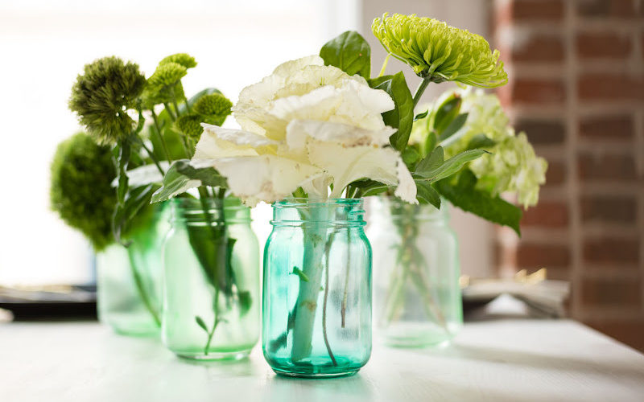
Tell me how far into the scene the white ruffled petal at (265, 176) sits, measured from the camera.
0.678 m.
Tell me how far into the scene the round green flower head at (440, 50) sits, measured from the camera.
0.730 m.
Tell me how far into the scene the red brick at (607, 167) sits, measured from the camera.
1.534 m.
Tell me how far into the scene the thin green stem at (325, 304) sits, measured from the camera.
0.759 m.
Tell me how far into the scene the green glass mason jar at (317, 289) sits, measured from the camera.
0.759 m.
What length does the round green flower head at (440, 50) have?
0.110 m.
